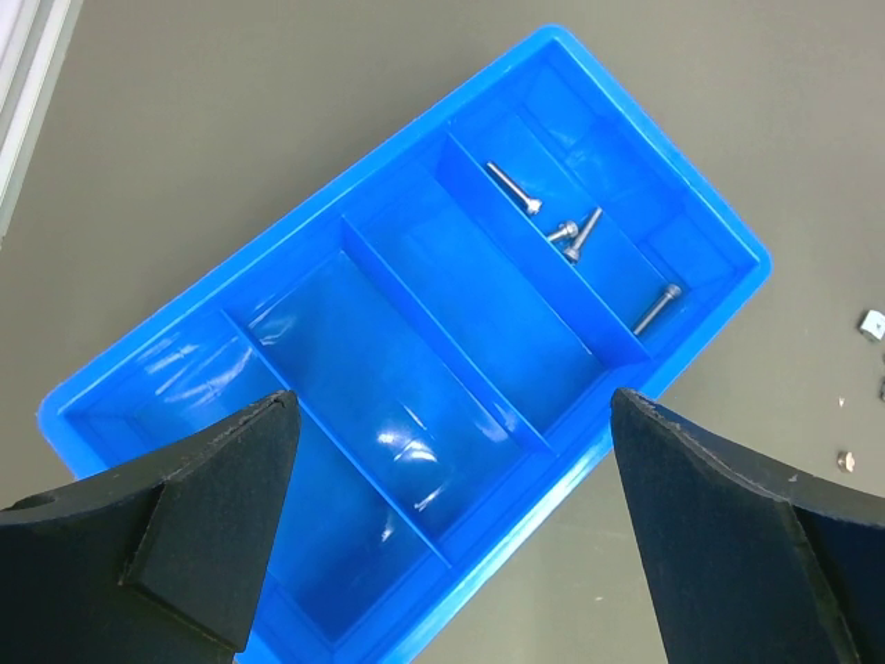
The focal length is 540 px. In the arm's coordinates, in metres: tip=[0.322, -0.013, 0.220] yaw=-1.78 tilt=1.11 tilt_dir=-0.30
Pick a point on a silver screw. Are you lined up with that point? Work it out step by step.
Silver screw: pixel (591, 224)
Going straight down, the gripper lands at: (397, 434)
Error right in the image ≈ 0.134 m
Error up in the image ≈ 0.148 m
Image right, in the arm's axes = (cos(yaw), sin(yaw)) = (cos(-1.78), sin(-1.78)) = (-0.208, -0.978)
Image up, in the arm's axes = (-sin(yaw), cos(yaw)) = (0.978, -0.208)
Move = error right × image right + error up × image up = 0.134 × (-0.208, -0.978) + 0.148 × (0.978, -0.208) = (0.117, -0.162) m
Target = tip + move = (0.322, -0.013) + (0.117, -0.162) = (0.439, -0.175) m
Length of the move = √(0.117² + (-0.162)²) = 0.200 m
Lined up (within 0.02 m)? 0.200 ≥ 0.02, so no
